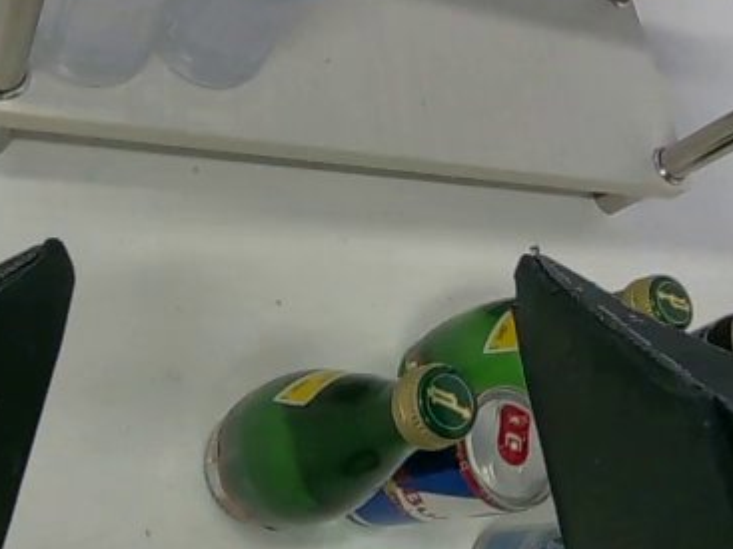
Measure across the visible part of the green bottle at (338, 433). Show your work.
True size ~ 5.7 cm
Edges: (330, 372), (350, 510)
Size in pixels = sqrt((350 - 330)**2 + (510 - 372)**2) = 139 px
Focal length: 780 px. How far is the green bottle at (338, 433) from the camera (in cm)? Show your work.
Distance from the camera = focal length * true size / size in pixels = 780 * 5.7 / 139 = 32.0 cm
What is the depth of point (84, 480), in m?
0.38
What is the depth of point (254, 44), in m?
0.41
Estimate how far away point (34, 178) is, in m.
0.43
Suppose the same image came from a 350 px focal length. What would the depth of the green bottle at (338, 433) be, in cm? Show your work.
Distance from the camera = focal length * true size / size in pixels = 350 * 5.7 / 139 = 14.4 cm
